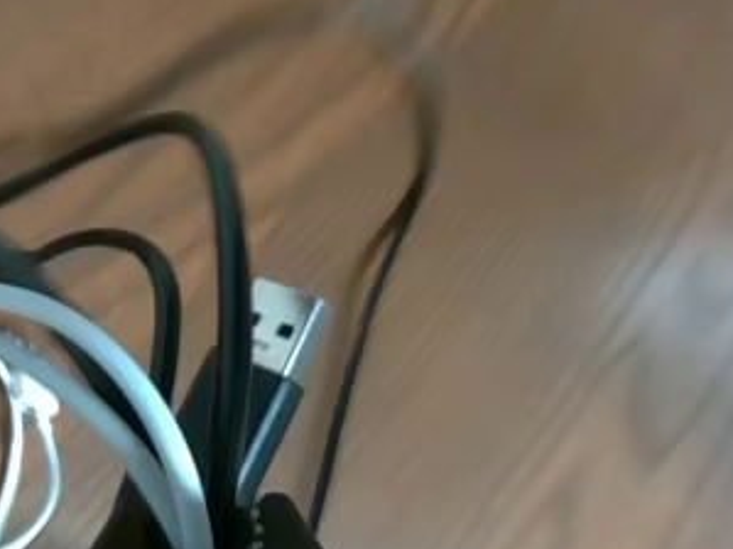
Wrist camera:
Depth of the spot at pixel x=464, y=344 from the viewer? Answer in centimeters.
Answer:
It's 36.9 cm away.
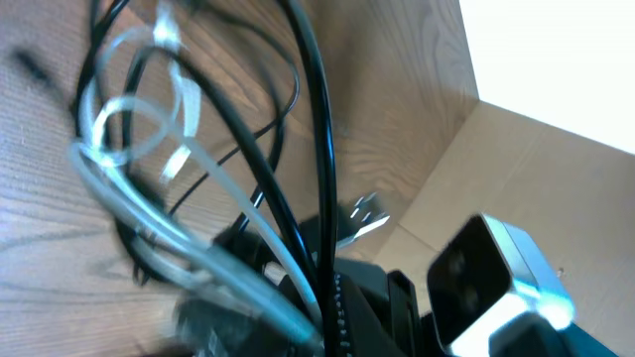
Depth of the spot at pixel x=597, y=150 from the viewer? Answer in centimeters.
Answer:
It's 72.3 cm away.
